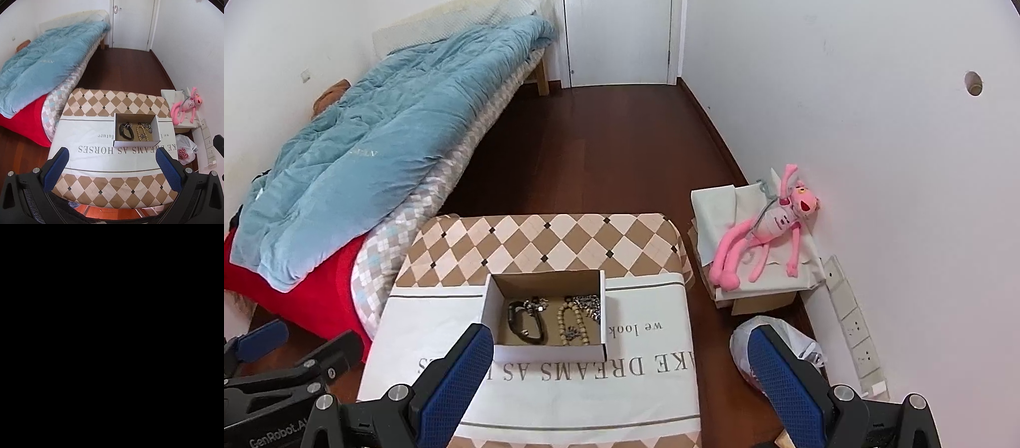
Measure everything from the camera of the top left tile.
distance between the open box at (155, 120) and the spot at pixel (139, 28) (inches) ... 88
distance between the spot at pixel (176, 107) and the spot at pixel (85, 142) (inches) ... 33
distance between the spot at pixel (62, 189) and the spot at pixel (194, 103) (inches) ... 44
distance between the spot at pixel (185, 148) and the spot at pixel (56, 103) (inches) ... 38
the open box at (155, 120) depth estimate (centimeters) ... 42
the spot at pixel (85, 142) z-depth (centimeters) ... 42
